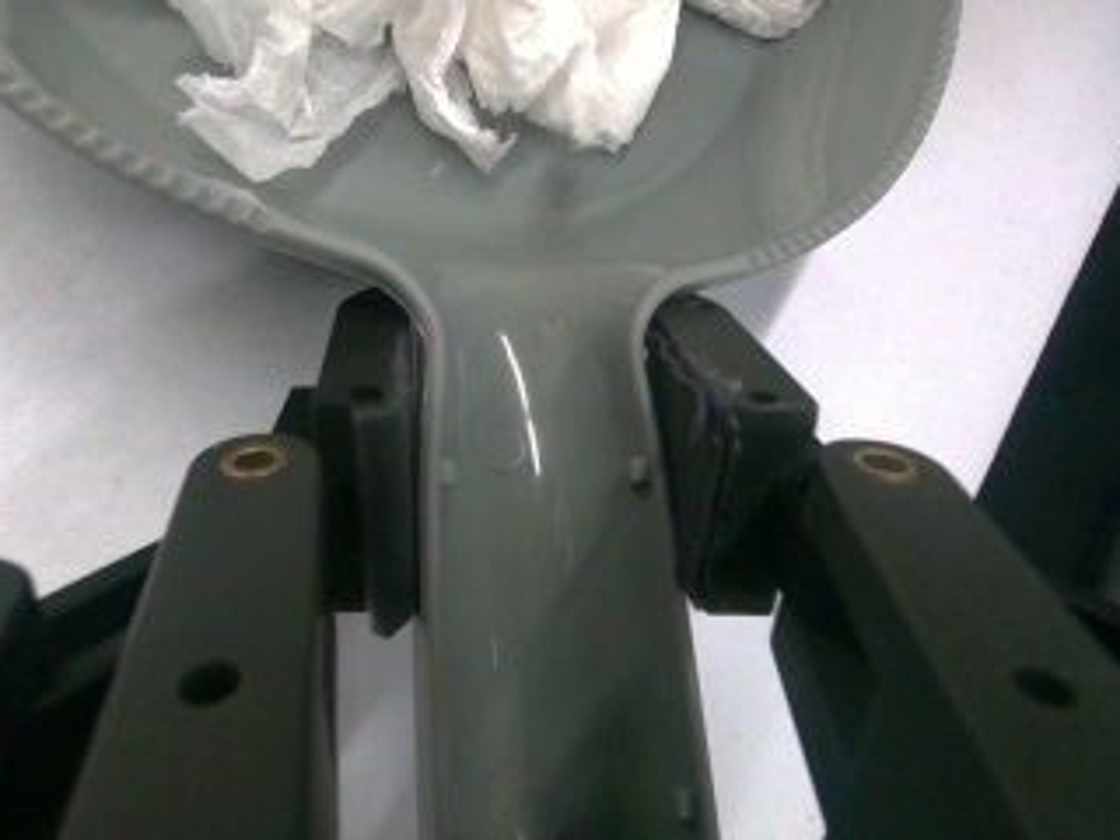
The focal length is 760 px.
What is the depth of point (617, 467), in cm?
8.9
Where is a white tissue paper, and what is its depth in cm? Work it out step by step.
Pixel: (551, 61)
Edges: (187, 91), (652, 91)
Span in the image = 652 - 187 = 465 px
Real span ≈ 7.5 cm
Distance = focal length · real span / span in the image = 760 · 7.5 / 465 = 12.3 cm
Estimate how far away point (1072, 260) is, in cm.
17.3
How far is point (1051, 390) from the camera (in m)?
0.26
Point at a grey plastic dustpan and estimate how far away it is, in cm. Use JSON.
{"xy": [530, 257], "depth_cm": 11.3}
